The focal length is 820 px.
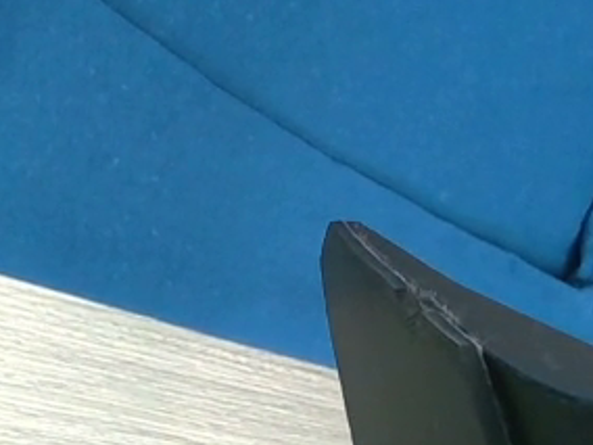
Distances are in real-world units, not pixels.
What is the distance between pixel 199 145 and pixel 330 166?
6.9 centimetres

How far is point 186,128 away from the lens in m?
0.320

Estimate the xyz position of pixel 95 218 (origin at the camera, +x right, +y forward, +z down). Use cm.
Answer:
(-7.7, 30.8, -0.1)

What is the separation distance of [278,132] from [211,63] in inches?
1.78

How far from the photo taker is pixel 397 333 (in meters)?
0.112

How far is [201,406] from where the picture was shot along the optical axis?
0.371 m

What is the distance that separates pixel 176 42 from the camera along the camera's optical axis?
306 mm

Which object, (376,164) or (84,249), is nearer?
(84,249)

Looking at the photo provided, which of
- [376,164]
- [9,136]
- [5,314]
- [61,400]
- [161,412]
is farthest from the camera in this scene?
[376,164]

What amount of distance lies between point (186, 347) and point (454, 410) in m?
0.271

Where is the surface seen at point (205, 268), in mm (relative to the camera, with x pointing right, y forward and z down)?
(-38, 347, 19)

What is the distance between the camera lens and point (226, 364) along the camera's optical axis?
372 mm

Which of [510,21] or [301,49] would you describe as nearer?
[301,49]

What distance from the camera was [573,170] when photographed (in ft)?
1.542

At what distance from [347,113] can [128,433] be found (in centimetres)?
16.7

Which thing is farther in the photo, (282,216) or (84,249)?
(282,216)

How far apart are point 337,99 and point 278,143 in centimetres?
3.4

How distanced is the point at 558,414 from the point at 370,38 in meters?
0.304

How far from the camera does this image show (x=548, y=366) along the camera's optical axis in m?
0.085

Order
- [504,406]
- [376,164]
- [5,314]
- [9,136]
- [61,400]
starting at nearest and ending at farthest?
[504,406] → [9,136] → [5,314] → [61,400] → [376,164]

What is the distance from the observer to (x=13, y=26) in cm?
26.5

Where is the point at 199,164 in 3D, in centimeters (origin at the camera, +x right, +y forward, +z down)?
(-3.9, 32.9, -2.3)

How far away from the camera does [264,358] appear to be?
0.384 meters
